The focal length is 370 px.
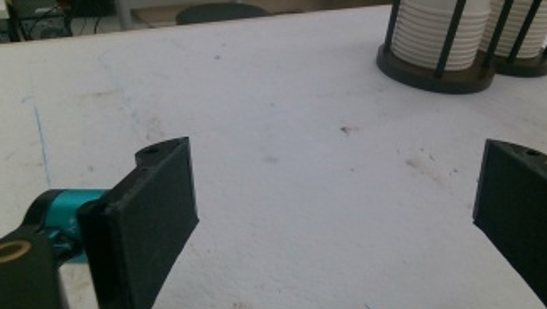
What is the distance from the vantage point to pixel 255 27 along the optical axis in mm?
419

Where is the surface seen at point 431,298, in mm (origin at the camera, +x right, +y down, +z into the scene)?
(64, 58, 143)

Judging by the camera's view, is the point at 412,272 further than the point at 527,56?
No

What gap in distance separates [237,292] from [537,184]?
111mm

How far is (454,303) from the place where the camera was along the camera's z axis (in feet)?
0.464

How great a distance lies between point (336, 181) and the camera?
7.94 inches

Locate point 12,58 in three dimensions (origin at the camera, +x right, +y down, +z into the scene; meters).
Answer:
(-0.216, -0.080, 0.321)

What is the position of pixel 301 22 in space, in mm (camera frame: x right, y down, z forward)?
(35, -160, 445)

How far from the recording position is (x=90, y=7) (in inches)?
75.90

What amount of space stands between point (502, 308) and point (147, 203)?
0.143 m

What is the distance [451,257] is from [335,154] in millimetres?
89

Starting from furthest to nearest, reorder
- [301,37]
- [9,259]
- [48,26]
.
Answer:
[48,26]
[301,37]
[9,259]

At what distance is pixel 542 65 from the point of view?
0.338 m

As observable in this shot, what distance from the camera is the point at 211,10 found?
3.767 ft

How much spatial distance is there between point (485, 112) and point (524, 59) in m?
0.124

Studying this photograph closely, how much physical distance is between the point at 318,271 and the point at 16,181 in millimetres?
158

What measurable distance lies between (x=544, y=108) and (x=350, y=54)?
17.8 centimetres

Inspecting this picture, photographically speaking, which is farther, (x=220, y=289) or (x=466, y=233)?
(x=466, y=233)

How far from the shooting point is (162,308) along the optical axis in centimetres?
13.9

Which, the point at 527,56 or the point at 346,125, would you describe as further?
the point at 527,56

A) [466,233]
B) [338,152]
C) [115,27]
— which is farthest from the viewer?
[115,27]

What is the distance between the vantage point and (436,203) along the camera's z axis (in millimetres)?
189

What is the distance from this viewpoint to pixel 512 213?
0.080 metres
